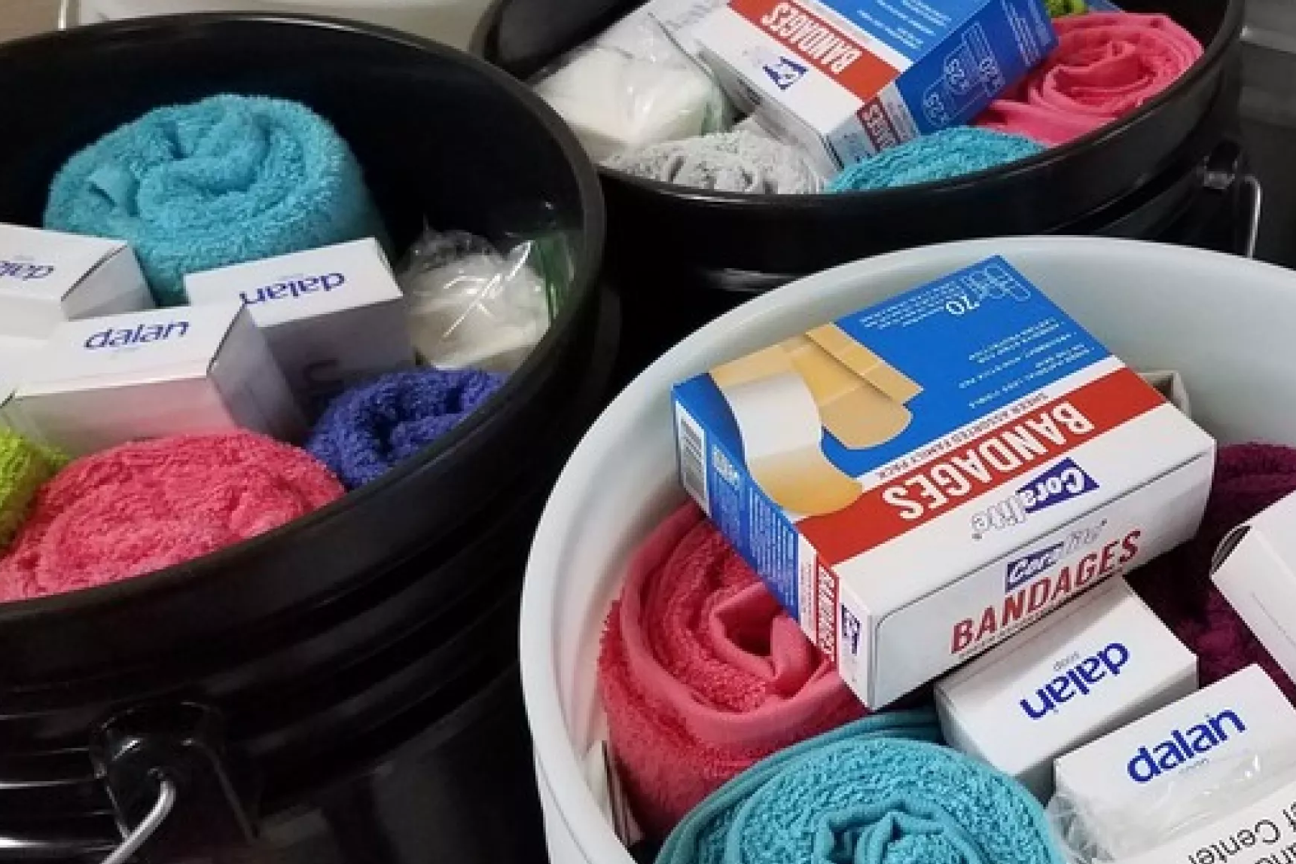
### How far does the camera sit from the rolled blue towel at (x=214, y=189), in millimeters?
782 millimeters

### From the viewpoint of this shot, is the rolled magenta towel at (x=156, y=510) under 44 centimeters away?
no

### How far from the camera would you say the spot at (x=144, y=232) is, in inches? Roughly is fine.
30 inches

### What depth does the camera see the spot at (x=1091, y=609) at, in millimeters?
694 millimeters

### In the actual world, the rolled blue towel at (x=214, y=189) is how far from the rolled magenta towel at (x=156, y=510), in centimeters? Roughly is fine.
16 centimeters

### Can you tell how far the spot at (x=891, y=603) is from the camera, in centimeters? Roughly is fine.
63 centimeters

